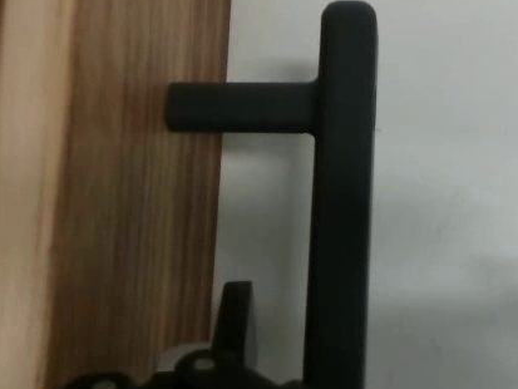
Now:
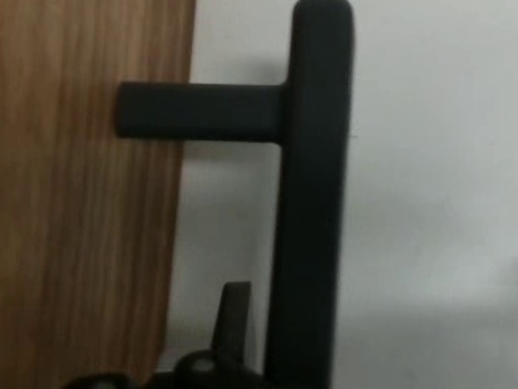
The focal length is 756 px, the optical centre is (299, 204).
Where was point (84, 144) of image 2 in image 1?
[143, 138]
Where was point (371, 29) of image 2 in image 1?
[392, 29]
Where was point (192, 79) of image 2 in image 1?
[229, 78]
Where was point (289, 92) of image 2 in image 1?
[320, 89]
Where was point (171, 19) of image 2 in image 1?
[210, 25]
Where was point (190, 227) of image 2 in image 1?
[230, 214]
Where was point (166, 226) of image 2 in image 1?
[209, 212]
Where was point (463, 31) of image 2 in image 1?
[477, 29]
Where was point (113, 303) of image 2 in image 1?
[168, 278]
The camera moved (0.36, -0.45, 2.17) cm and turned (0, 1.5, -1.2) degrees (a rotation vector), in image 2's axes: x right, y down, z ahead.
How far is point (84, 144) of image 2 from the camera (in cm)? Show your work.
Same point in image 1: (143, 138)
Lens distortion: small
With the camera's turn undone = (143, 138) rotated by (0, -1.5, 1.2) degrees = (124, 134)
Parallax in x = 124 - 84 = 40 px
Pixels from centre = 124 - 299 = -175 px
Depth = (focal length · move right - pixels from centre · move ahead) / parallax = (756 · 0.36 - (-175) · 2.17) / 40 = (272.16 - (-379.75)) / 40 = 651.91 / 40 = 16.3 cm
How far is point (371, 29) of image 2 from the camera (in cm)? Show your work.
Same point in image 1: (392, 29)
Lens distortion: small
With the camera's turn undone = (392, 29) rotated by (0, -1.5, 1.2) degrees = (376, 31)
Parallax in x = 376 - 371 = 5 px, too small to triangulate
Depth ≈ 23.2 cm
